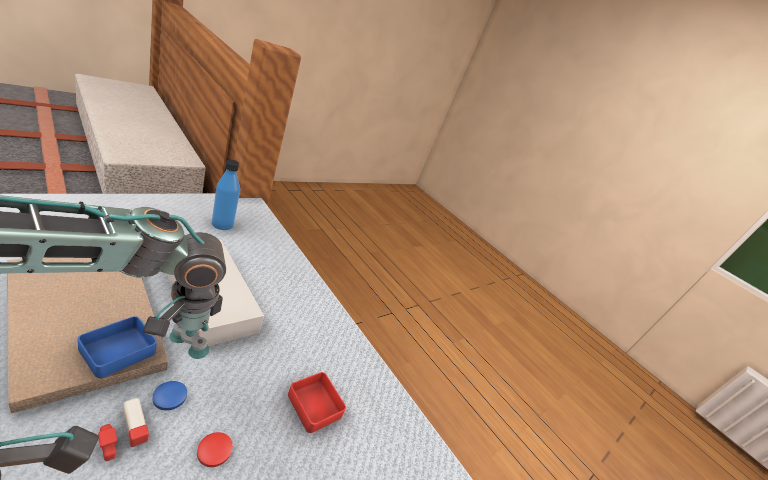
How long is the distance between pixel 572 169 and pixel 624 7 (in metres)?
1.30

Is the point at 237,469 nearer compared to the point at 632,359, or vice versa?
the point at 237,469

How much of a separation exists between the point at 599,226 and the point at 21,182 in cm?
368.8

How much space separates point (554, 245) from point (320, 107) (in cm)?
252.1

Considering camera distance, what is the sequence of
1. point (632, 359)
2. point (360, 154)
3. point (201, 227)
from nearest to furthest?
1. point (201, 227)
2. point (632, 359)
3. point (360, 154)

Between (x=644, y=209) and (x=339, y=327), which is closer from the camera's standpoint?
(x=339, y=327)

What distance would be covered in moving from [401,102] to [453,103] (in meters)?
0.76

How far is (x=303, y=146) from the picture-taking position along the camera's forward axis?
3.46 m

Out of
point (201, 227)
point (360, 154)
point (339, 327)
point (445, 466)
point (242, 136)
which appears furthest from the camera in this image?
point (360, 154)

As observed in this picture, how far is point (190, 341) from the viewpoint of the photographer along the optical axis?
2.114 feet

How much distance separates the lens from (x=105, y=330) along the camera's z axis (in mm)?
700

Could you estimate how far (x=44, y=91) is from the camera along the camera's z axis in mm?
1842

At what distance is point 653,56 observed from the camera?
2.87 m

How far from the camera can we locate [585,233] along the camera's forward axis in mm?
3335

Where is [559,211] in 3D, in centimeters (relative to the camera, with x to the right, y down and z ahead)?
(164.1, -26.6, 348.7)

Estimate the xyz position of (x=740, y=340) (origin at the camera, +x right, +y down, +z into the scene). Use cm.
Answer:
(252.0, 71.0, 263.7)

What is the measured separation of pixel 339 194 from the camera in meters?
3.77

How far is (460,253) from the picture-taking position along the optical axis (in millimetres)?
3640

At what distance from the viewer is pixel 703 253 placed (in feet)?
9.01

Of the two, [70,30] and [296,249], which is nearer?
[296,249]

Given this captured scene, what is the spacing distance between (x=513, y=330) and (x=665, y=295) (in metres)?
1.25

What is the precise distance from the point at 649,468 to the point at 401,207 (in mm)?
2866

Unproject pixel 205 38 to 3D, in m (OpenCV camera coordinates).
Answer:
(-0.738, -0.833, 1.542)
